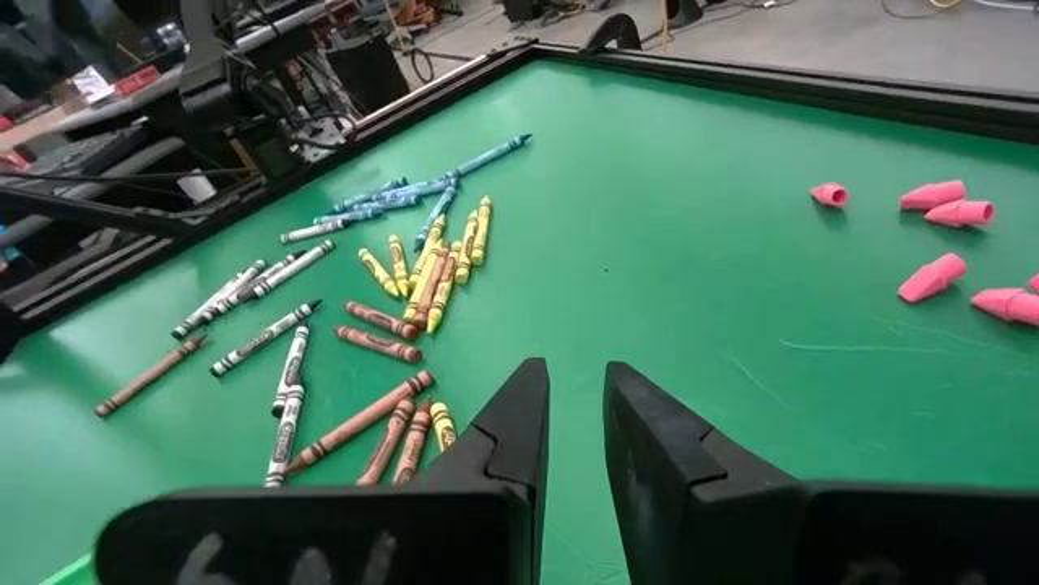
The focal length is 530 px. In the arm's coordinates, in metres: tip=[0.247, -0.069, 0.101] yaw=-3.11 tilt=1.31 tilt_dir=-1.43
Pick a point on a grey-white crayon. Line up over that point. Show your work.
Grey-white crayon: at (301, 314)
Spot straight below the gripper: below the picture
Error right in the picture: about -0.239 m
Error up in the picture: about 0.247 m
Picture right, in the arm's axes = (cos(yaw), sin(yaw)) = (cos(-3.11), sin(-3.11)) = (-1.000, -0.032)
Picture up, in the arm's axes = (-sin(yaw), cos(yaw)) = (0.032, -1.000)
Move = error right * picture right + error up * picture up = -0.239 * (-1.000, -0.032) + 0.247 * (0.032, -1.000) = (0.247, -0.239) m
Target = tip + move = (0.247, -0.069) + (0.247, -0.239) = (0.494, -0.308) m
Length of the move = sqrt(0.247^2 + (-0.239)^2) = 0.344 m
Lined up before moving (within 0.02 m)? 0.344 >= 0.02, so no
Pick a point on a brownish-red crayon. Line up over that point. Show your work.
Brownish-red crayon: at (192, 343)
Spot straight below the gripper: below the picture
Error right in the picture: about -0.350 m
Error up in the picture: about 0.254 m
Picture right, in the arm's axes = (cos(yaw), sin(yaw)) = (cos(-3.11), sin(-3.11)) = (-1.000, -0.032)
Picture up, in the arm's axes = (-sin(yaw), cos(yaw)) = (0.032, -1.000)
Move = error right * picture right + error up * picture up = -0.350 * (-1.000, -0.032) + 0.254 * (0.032, -1.000) = (0.358, -0.243) m
Target = tip + move = (0.247, -0.069) + (0.358, -0.243) = (0.605, -0.312) m
Length of the move = sqrt(0.358^2 + (-0.243)^2) = 0.433 m
Lined up before moving (within 0.02 m)? 0.433 >= 0.02, so no
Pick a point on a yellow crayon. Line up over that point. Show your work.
Yellow crayon: at (366, 257)
Spot straight below the gripper: below the picture
Error right in the picture: about -0.196 m
Error up in the picture: about 0.302 m
Picture right, in the arm's axes = (cos(yaw), sin(yaw)) = (cos(-3.11), sin(-3.11)) = (-1.000, -0.032)
Picture up, in the arm's axes = (-sin(yaw), cos(yaw)) = (0.032, -1.000)
Move = error right * picture right + error up * picture up = -0.196 * (-1.000, -0.032) + 0.302 * (0.032, -1.000) = (0.206, -0.296) m
Target = tip + move = (0.247, -0.069) + (0.206, -0.296) = (0.453, -0.365) m
Length of the move = sqrt(0.206^2 + (-0.296)^2) = 0.361 m
Lined up before moving (within 0.02 m)? 0.361 >= 0.02, so no
